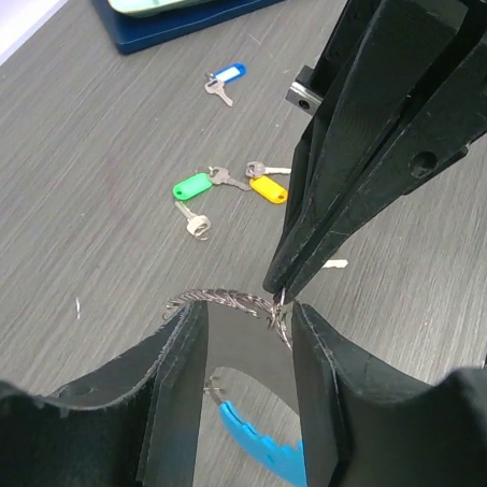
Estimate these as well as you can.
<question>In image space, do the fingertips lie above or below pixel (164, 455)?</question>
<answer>above</answer>
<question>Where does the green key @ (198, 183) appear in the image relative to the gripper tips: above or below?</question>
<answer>above</answer>
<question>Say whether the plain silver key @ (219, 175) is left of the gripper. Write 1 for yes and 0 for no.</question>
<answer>1</answer>
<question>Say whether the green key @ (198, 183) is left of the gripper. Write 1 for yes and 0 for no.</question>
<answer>1</answer>
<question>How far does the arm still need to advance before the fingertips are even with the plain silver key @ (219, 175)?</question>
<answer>29.8 centimeters</answer>
